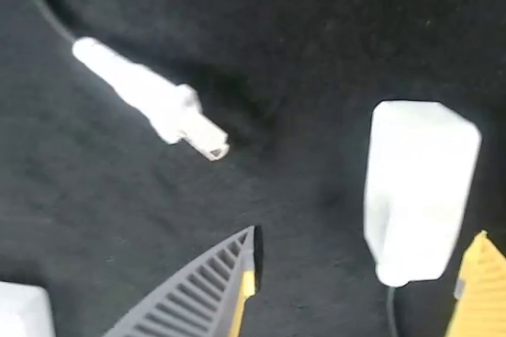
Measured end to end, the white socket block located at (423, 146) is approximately 0.055m.
